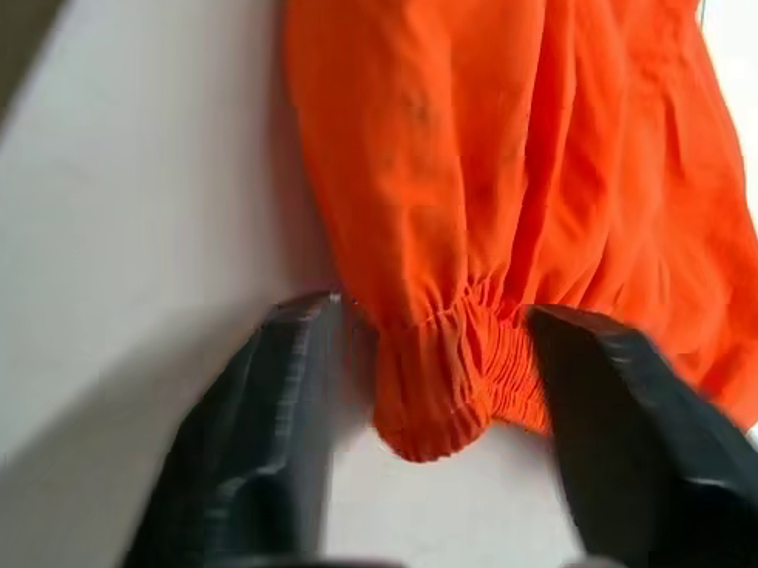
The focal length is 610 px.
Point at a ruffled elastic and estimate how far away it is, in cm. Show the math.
Position in the image: (454, 372)
Endpoints: (435, 314), (468, 443)
Span in pixels = √((468 − 435)² + (443 − 314)²) = 133 px
Physical span ≈ 2.5 cm
Depth = focal length × physical span ÷ span in pixels = 610 × 2.5 ÷ 133 = 11.5 cm
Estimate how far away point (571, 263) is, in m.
0.151
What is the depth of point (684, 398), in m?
0.070
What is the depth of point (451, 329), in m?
0.111
